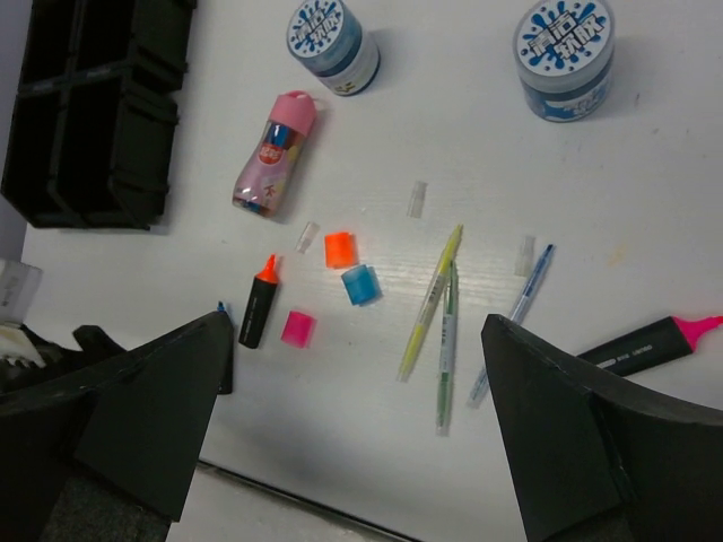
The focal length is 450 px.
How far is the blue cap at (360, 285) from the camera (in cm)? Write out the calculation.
Physical size ≈ 3.4 cm
Edge pixels: (354, 267), (367, 302)
Apparent size = √((367 - 354)² + (302 - 267)²) = 37 px
Distance from the camera = focal length · physical size / apparent size = 450 · 3.4 / 37 = 41.4 cm
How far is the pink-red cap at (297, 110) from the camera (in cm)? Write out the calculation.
Physical size ≈ 4.2 cm
Edge pixels: (276, 101), (315, 119)
Apparent size = √((315 - 276)² + (119 - 101)²) = 43 px
Distance from the camera = focal length · physical size / apparent size = 450 · 4.2 / 43 = 44.0 cm
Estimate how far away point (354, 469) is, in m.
0.401
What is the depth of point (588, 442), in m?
0.077
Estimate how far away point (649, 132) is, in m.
0.326
